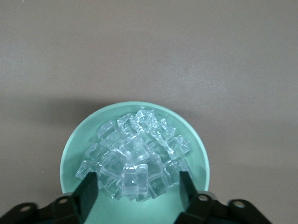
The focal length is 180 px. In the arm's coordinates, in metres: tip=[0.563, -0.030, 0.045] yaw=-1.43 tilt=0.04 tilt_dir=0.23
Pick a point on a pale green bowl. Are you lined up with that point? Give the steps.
Pale green bowl: pixel (195, 140)
Spot straight below the gripper: (139, 170)
Gap right in the picture ≈ 0.051 m
Gap up in the picture ≈ 0.035 m
Picture right, in the arm's axes = (cos(yaw), sin(yaw)) = (cos(-1.43), sin(-1.43)) = (0.140, -0.990)
Picture up, in the arm's axes = (-sin(yaw), cos(yaw)) = (0.990, 0.140)
Move = gap right × picture right + gap up × picture up = 0.051 × (0.140, -0.990) + 0.035 × (0.990, 0.140) = (0.042, -0.046) m
Target = tip + move = (0.563, -0.030) + (0.042, -0.046) = (0.605, -0.076) m
Length of the move = √(0.042² + (-0.046)²) = 0.062 m
Lined up (within 0.02 m)? 0.062 ≥ 0.02, so no
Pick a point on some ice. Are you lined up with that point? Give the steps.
Ice: pixel (140, 145)
Spot straight below the gripper: (139, 170)
Gap right in the picture ≈ 0.001 m
Gap up in the picture ≈ 0.024 m
Picture right, in the arm's axes = (cos(yaw), sin(yaw)) = (cos(-1.43), sin(-1.43)) = (0.140, -0.990)
Picture up, in the arm's axes = (-sin(yaw), cos(yaw)) = (0.990, 0.140)
Move = gap right × picture right + gap up × picture up = 0.001 × (0.140, -0.990) + 0.024 × (0.990, 0.140) = (0.024, 0.002) m
Target = tip + move = (0.563, -0.030) + (0.024, 0.002) = (0.587, -0.028) m
Length of the move = √(0.024² + 0.002²) = 0.024 m
Lined up (within 0.02 m)? 0.024 ≥ 0.02, so no
